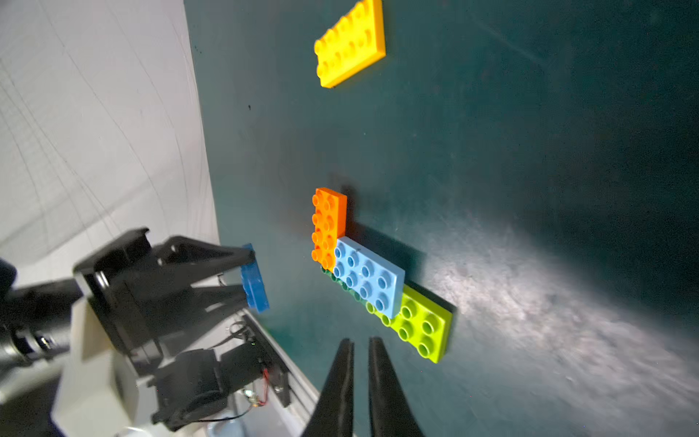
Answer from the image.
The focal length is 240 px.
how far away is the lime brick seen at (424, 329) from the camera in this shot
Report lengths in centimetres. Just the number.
15.6
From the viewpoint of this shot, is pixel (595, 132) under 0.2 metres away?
yes
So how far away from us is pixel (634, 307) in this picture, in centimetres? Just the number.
9.6
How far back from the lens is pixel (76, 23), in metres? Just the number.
0.460
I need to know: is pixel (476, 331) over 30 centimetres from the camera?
no
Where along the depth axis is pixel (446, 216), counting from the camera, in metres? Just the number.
0.148
